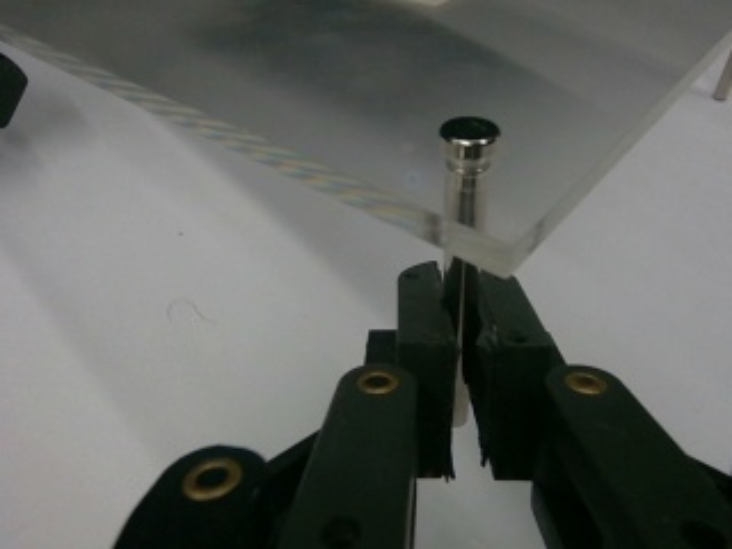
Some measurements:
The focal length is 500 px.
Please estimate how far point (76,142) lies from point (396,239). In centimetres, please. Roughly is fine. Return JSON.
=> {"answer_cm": 14}
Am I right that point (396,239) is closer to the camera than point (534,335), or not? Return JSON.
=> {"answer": false}
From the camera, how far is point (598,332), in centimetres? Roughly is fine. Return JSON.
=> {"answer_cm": 15}
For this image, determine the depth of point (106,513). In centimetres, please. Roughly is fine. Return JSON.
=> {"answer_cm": 13}
